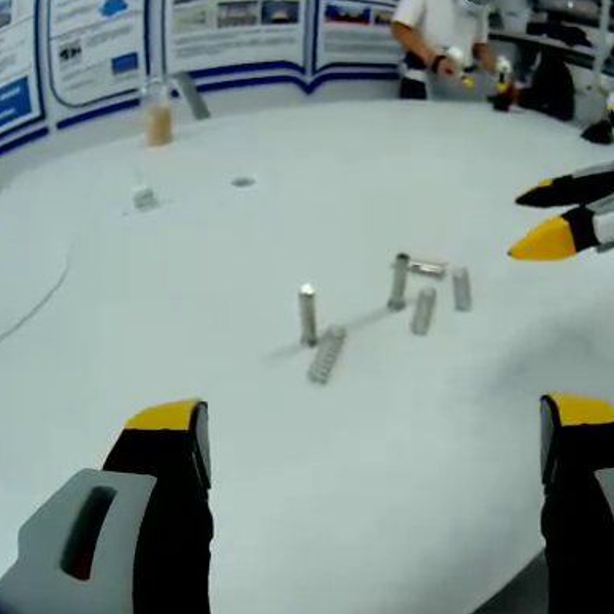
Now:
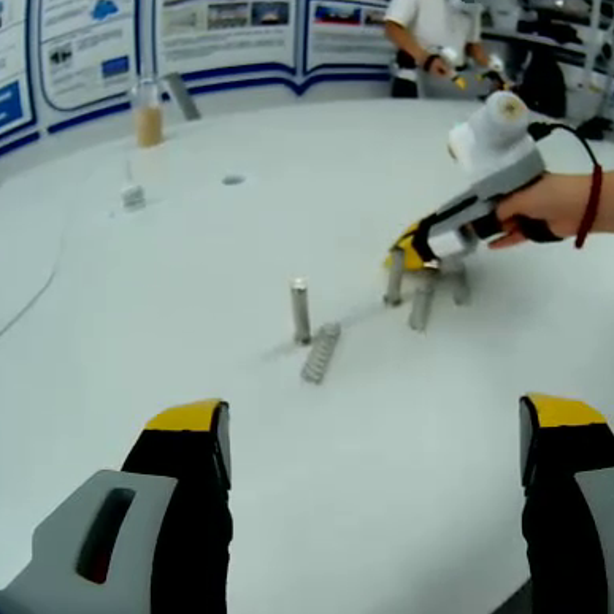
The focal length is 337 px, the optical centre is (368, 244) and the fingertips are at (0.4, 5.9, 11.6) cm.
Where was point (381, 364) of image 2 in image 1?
[384, 366]
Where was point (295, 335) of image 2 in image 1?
[302, 337]
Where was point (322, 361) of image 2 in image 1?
[327, 362]
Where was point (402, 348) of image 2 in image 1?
[405, 351]
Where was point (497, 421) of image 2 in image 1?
[499, 424]
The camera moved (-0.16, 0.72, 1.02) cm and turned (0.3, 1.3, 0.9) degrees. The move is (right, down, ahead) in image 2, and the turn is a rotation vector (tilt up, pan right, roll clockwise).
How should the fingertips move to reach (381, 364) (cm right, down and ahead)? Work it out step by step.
In image 1: (384, 366)
Lens distortion: small
Corrected for the turn = (384, 366) rotated by (-0.3, -1.3, -0.9) degrees = (378, 368)
Parallax in y = 368 - 364 = 4 px, too small to triangulate
Estimated depth ~ 24.8 cm
Right of the camera ~ 1.0 cm
Down from the camera ~ 9.2 cm
From the fingertips = (right, down, depth) - fingertips = (1.0, 9.2, 24.8) - (0.4, 5.9, 11.6) = (0.6, 3.3, 13.2) cm
Is that point where the fingertips would close? no
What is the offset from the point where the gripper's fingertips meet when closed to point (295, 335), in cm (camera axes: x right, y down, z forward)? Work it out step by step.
In image 1: (302, 337)
Lens distortion: small
Corrected for the turn = (302, 337) rotated by (-0.3, -1.3, -0.9) degrees = (295, 340)
Parallax in y = 340 - 335 = 5 px, too small to triangulate
Estimated depth ~ 25.6 cm
Right of the camera ~ -5.8 cm
Down from the camera ~ 7.2 cm
From the fingertips = (right, down, depth) - fingertips = (-5.8, 7.2, 25.6) - (0.4, 5.9, 11.6) = (-6.2, 1.3, 14.0) cm
Is that point where the fingertips would close? no
